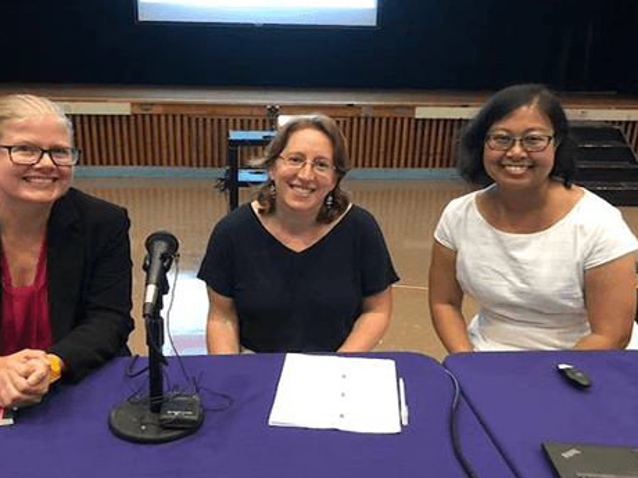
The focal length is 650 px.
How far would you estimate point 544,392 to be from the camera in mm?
1396

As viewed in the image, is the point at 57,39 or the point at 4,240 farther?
the point at 57,39

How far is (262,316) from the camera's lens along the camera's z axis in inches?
74.3

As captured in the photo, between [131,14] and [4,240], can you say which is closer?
[4,240]

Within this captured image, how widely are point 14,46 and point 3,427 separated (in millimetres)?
6723

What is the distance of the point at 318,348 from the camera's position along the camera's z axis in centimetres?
195

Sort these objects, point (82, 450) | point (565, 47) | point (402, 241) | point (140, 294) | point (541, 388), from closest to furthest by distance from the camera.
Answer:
point (82, 450) < point (541, 388) < point (140, 294) < point (402, 241) < point (565, 47)

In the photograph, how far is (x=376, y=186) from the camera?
6272 millimetres

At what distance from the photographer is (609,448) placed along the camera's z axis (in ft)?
3.91

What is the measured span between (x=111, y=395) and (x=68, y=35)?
6.54m

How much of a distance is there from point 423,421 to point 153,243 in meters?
0.63

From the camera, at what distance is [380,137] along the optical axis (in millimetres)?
6461

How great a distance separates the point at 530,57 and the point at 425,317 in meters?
5.13

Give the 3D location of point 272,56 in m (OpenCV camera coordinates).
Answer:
(-0.52, -2.05, 7.27)

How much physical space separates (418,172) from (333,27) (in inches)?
73.2

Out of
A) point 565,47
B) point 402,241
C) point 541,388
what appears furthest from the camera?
point 565,47

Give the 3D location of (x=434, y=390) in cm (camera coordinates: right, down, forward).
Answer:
(25, 32, 140)

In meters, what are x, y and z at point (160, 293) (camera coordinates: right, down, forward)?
(-0.28, 0.10, 1.15)

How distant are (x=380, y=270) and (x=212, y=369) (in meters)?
0.67

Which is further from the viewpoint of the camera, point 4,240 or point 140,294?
point 140,294

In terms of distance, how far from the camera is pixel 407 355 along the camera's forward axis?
1.56 meters

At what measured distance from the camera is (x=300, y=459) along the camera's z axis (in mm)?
1156

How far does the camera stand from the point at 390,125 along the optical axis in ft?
21.1
